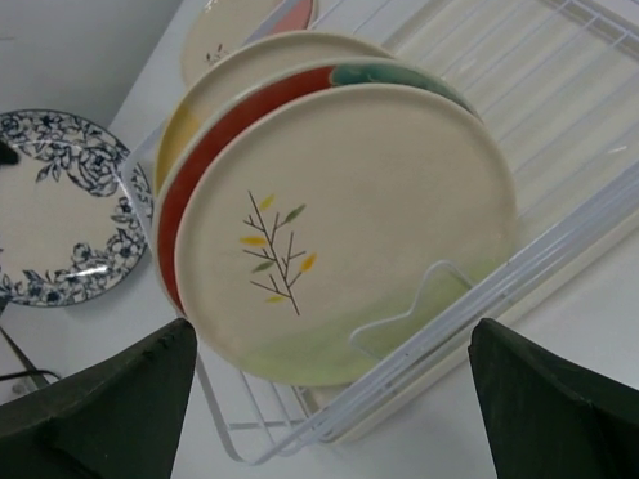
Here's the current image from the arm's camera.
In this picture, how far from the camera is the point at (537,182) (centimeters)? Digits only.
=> 38.2
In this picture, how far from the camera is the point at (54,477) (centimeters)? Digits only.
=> 7.6
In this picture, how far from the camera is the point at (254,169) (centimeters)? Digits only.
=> 26.2
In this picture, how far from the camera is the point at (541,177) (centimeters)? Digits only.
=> 38.2
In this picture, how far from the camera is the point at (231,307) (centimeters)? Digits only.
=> 30.4
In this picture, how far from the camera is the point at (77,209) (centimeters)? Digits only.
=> 55.9
